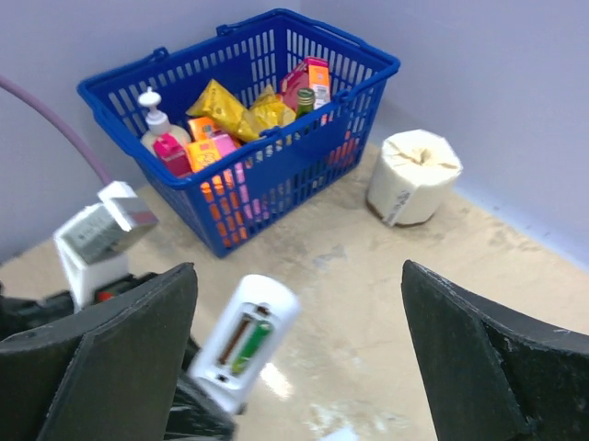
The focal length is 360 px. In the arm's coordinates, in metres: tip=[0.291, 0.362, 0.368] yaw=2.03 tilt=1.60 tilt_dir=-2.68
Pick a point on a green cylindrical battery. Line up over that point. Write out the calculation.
Green cylindrical battery: at (264, 328)
Where the gripper would land: below the image
Error right in the image ~ -0.024 m
Error up in the image ~ 0.022 m
Image right, in the arm's axes = (cos(yaw), sin(yaw)) = (cos(2.03), sin(2.03)) = (-0.443, 0.896)
Image up, in the arm's axes = (-sin(yaw), cos(yaw)) = (-0.896, -0.443)
Move = error right * image right + error up * image up = -0.024 * (-0.443, 0.896) + 0.022 * (-0.896, -0.443) = (-0.009, -0.031) m
New position = tip + move = (0.291, 0.362) + (-0.009, -0.031) = (0.282, 0.331) m
Distance to move = sqrt((-0.009)**2 + (-0.031)**2) = 0.032 m
Lined up before moving (within 0.02 m)? 0.032 >= 0.02, so no
